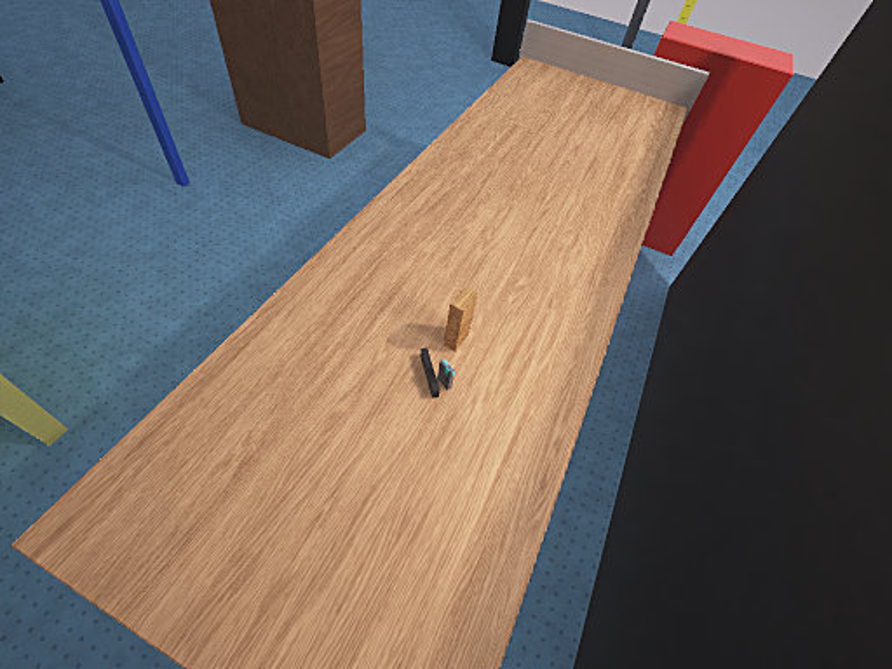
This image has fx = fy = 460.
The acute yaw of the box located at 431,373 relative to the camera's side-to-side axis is 75°.
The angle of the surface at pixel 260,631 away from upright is 90°.
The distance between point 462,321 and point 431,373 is 9.8 cm.
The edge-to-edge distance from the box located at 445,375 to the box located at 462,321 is 5.6 cm.
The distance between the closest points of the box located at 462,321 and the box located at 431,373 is 3.7 cm.
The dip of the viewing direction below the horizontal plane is 52°.
